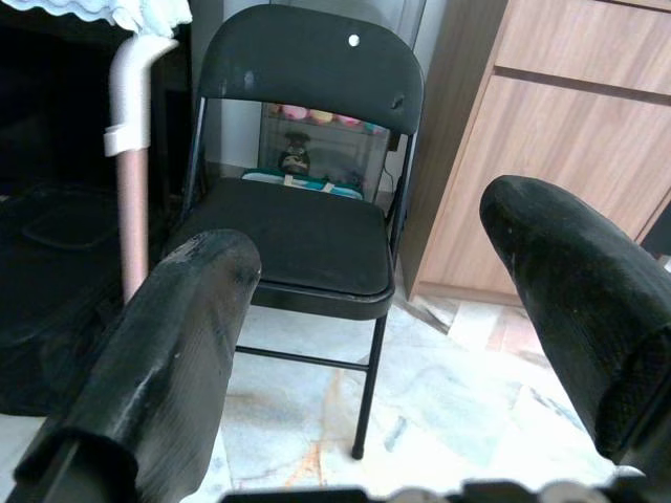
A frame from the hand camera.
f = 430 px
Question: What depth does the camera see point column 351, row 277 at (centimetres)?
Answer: 67.9

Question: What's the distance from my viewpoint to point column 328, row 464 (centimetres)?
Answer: 81.7

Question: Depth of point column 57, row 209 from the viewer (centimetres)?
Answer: 95.1

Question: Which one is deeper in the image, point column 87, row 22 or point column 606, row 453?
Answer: point column 87, row 22

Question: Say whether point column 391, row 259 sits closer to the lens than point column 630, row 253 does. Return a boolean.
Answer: false

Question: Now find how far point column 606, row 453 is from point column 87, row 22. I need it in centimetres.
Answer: 97.0

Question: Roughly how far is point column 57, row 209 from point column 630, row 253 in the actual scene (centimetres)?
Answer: 111.6

